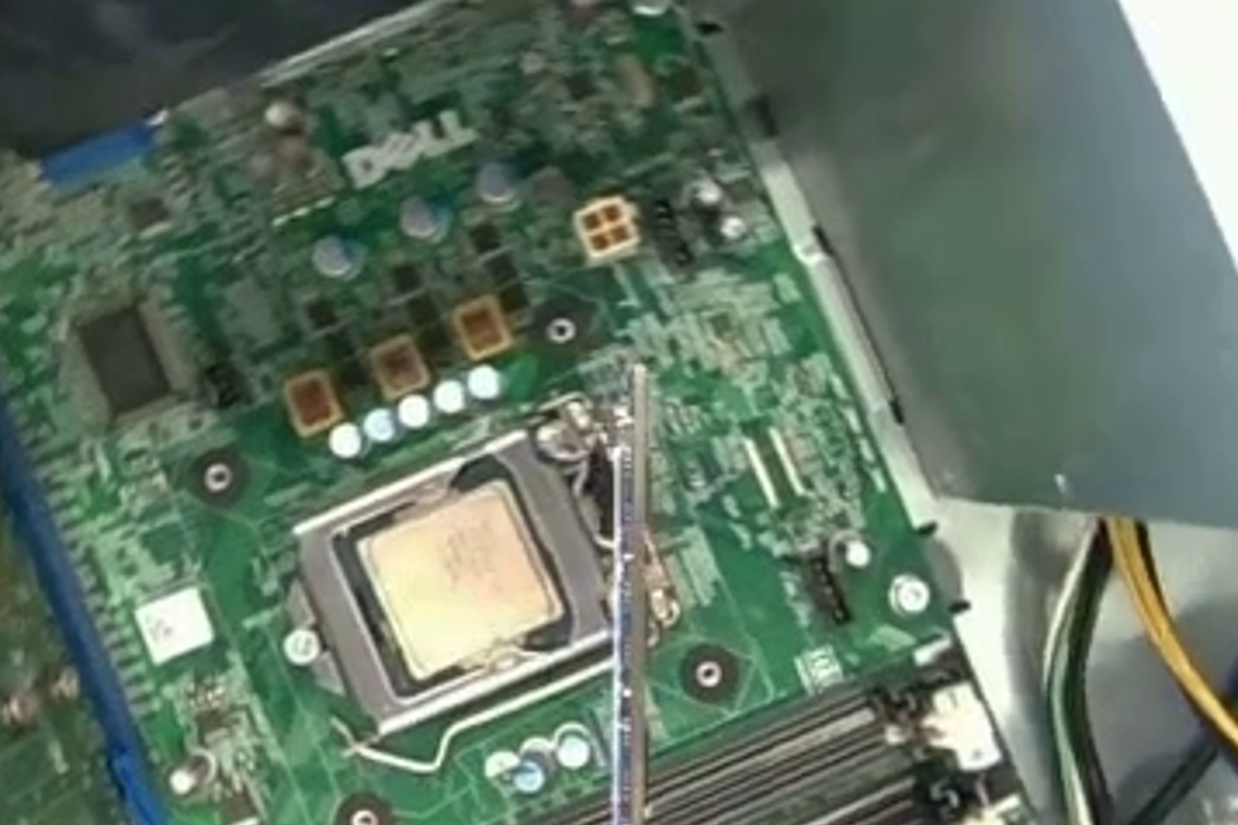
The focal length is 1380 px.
1. In image coordinates, is the square chip socket at (456, 580) located right or left of the motherboard at (102, 518)?
right
2. Looking at this image, is the square chip socket at (456, 580) narrow enough for a gripper whose fingers open to 0.03 m? True or false?
False.
